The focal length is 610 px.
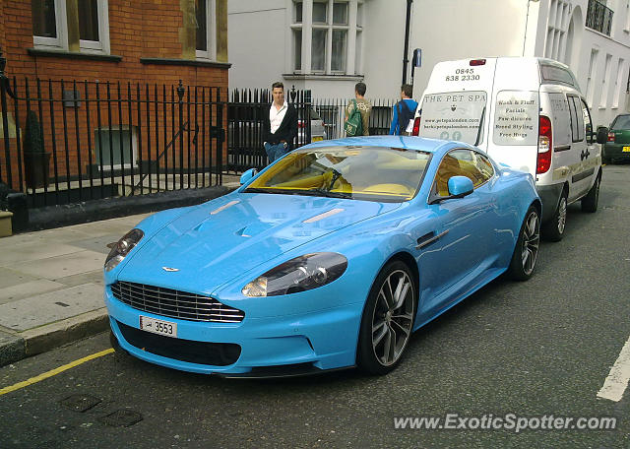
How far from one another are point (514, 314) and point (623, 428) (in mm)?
1898

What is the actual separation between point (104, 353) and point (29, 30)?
7.19 metres

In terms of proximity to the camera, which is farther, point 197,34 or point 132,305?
point 197,34

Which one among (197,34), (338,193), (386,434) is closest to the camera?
(386,434)

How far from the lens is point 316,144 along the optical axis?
5641 mm

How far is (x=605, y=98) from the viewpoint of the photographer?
29.4m

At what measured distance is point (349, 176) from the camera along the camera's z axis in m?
4.91

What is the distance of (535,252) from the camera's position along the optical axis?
252 inches

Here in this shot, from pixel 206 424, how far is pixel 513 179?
411 centimetres

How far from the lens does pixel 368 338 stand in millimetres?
3682

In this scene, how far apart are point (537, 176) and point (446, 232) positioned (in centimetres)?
333

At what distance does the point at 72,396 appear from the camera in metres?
3.65

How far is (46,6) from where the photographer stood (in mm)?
10031

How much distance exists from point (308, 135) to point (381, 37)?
32.8 ft

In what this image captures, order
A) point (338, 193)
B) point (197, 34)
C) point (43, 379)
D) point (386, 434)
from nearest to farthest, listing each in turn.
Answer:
1. point (386, 434)
2. point (43, 379)
3. point (338, 193)
4. point (197, 34)

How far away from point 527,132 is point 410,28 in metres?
14.2

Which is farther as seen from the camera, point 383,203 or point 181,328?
point 383,203

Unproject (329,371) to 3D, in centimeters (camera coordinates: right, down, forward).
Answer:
(8, 86, 358)

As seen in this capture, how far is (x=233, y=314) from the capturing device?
3377mm

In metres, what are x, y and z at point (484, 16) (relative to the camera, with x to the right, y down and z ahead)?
(5.37, -6.59, 19.38)

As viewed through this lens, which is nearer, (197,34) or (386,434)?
(386,434)

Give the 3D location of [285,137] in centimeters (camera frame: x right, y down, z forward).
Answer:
(-46, -137, 966)

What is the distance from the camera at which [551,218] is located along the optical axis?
769 cm
